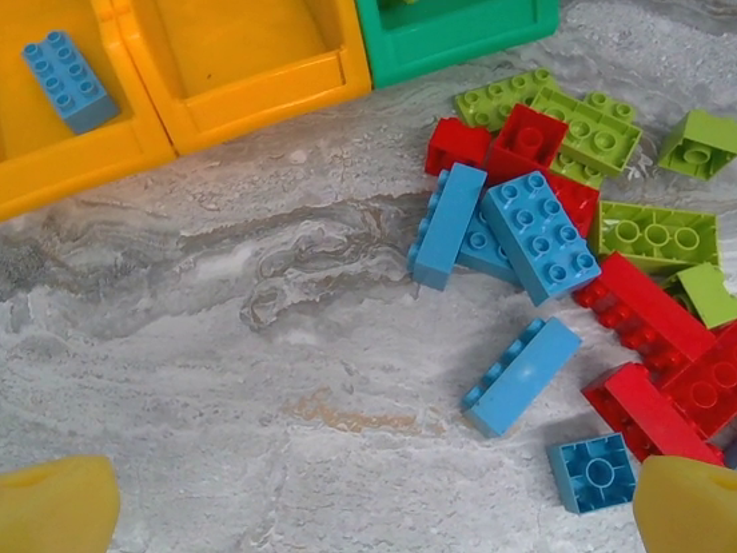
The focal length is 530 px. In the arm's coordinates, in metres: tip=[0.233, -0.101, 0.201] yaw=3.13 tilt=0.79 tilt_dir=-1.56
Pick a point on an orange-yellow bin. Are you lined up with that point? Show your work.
Orange-yellow bin: pixel (240, 48)
Going straight down, the gripper lands at: (386, 480)
Error right in the picture ≈ -0.094 m
Error up in the picture ≈ 0.273 m
Picture right, in the arm's axes = (cos(yaw), sin(yaw)) = (cos(3.13), sin(3.13)) = (-1.000, 0.012)
Picture up, in the arm's axes = (-sin(yaw), cos(yaw)) = (-0.012, -1.000)
Move = error right × picture right + error up × picture up = -0.094 × (-1.000, 0.012) + 0.273 × (-0.012, -1.000) = (0.091, -0.274) m
Target = tip + move = (0.233, -0.101) + (0.091, -0.274) = (0.324, -0.375) m
Length of the move = √(0.091² + (-0.274)²) = 0.289 m
Lined up (within 0.02 m)? 0.289 ≥ 0.02, so no
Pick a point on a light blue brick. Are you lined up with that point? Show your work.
Light blue brick: pixel (534, 358)
Going straight down, the gripper lands at: (386, 480)
Error right in the picture ≈ 0.073 m
Error up in the picture ≈ 0.056 m
Picture right, in the arm's axes = (cos(yaw), sin(yaw)) = (cos(3.13), sin(3.13)) = (-1.000, 0.012)
Picture up, in the arm's axes = (-sin(yaw), cos(yaw)) = (-0.012, -1.000)
Move = error right × picture right + error up × picture up = 0.073 × (-1.000, 0.012) + 0.056 × (-0.012, -1.000) = (-0.074, -0.055) m
Target = tip + move = (0.233, -0.101) + (-0.074, -0.055) = (0.159, -0.156) m
Length of the move = √((-0.074)² + (-0.055)²) = 0.092 m
Lined up (within 0.02 m)? 0.092 ≥ 0.02, so no
